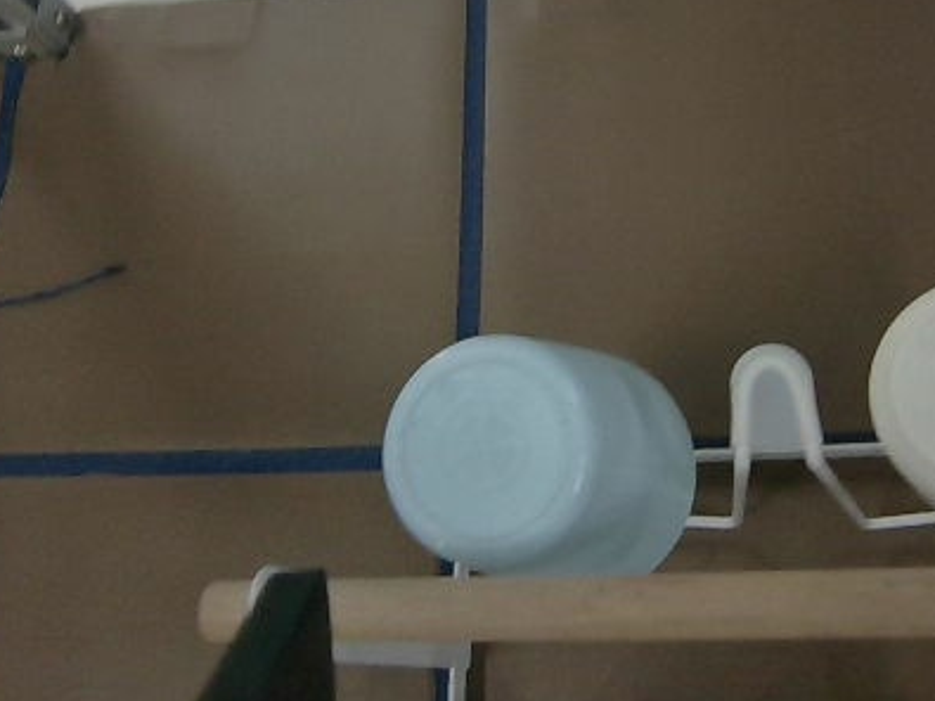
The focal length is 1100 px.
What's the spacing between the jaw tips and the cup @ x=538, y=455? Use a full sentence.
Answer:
The gap between the jaw tips and the cup @ x=538, y=455 is about 10.4 cm.
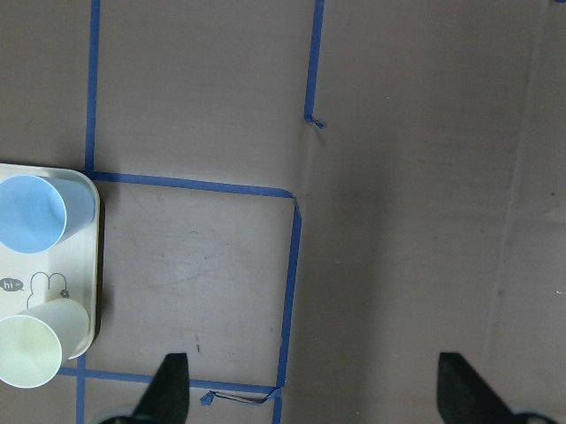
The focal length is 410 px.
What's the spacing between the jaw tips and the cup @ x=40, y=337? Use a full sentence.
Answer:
The gap between the jaw tips and the cup @ x=40, y=337 is about 44.2 cm.
